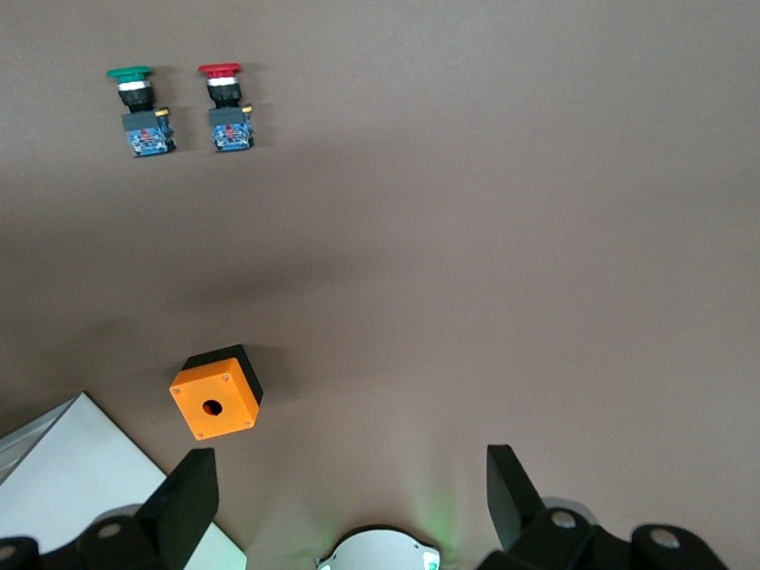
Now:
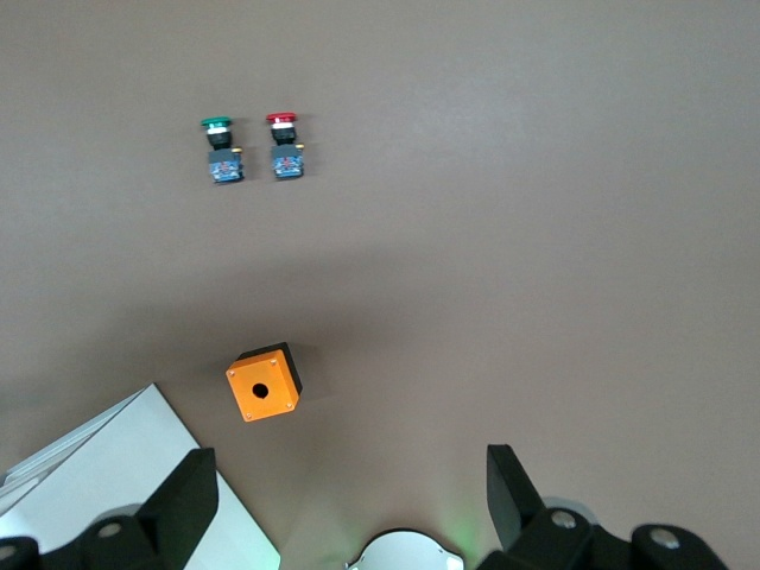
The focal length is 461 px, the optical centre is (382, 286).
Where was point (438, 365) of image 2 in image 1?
[419, 365]
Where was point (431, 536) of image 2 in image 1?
[407, 531]
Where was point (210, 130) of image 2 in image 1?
[123, 84]
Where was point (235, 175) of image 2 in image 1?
[162, 147]
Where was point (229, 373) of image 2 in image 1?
[174, 389]
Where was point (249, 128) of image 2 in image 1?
[177, 81]
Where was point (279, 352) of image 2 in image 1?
[233, 360]
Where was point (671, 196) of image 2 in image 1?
[696, 178]
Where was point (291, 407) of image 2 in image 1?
[250, 423]
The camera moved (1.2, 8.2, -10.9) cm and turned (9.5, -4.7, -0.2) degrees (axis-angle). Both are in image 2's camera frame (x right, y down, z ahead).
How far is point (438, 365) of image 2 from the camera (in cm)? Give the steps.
Same point in image 1: (419, 365)
Lens distortion: small
Without the rotation = (419, 365) rotated by (-9.5, 4.7, 0.2) degrees = (460, 448)
Shift in y = 448 − 365 = 83 px
Pixels from centre = 448 − 286 = 162 px
Depth = (focal length × move down − pixels from centre × move ahead) ÷ shift = (461 × 8.2 − 162 × (-10.9)) ÷ 83 = (3780.2 − (-1765.8)) ÷ 83 = 5546 ÷ 83 = 66.8 cm
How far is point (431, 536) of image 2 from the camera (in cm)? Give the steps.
Same point in image 1: (407, 531)
Lens distortion: small
Without the rotation = (407, 531) rotated by (-9.5, 4.7, 0.2) degrees = (449, 642)
Shift in y = 642 − 536 = 106 px
Pixels from centre = 642 − 286 = 356 px
Depth = (focal length × move down − pixels from centre × move ahead) ÷ shift = (461 × 8.2 − 356 × (-10.9)) ÷ 106 = (3780.2 − (-3880.4)) ÷ 106 = 7660.6 ÷ 106 = 72.3 cm
